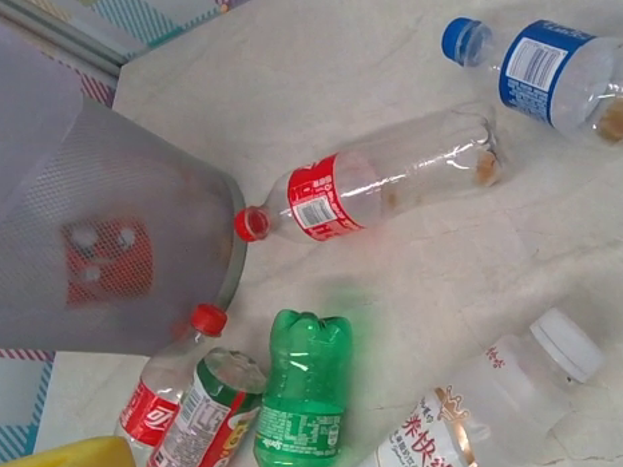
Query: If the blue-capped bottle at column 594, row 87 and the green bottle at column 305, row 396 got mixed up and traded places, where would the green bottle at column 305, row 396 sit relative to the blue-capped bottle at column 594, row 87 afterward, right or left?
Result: right
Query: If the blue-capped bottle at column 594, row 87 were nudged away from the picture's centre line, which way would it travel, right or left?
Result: right
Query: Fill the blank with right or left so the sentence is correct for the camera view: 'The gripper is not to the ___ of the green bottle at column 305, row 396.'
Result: left
